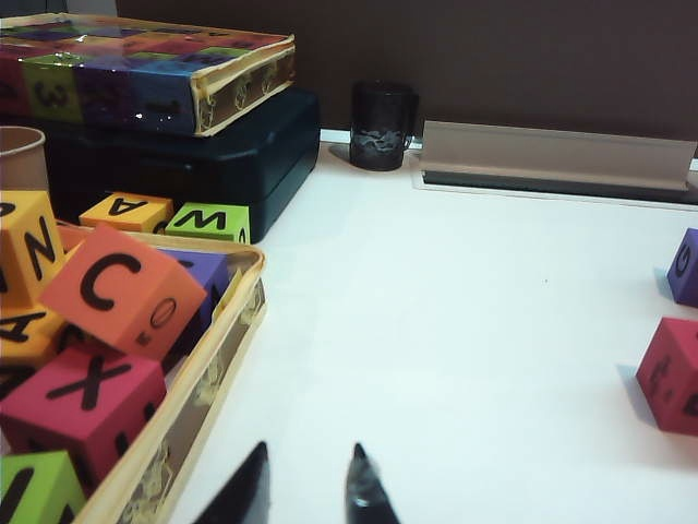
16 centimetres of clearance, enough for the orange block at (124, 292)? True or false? True.
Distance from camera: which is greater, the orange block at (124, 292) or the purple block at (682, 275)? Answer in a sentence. Between the orange block at (124, 292) and the purple block at (682, 275), the greater distance from the camera belongs to the purple block.
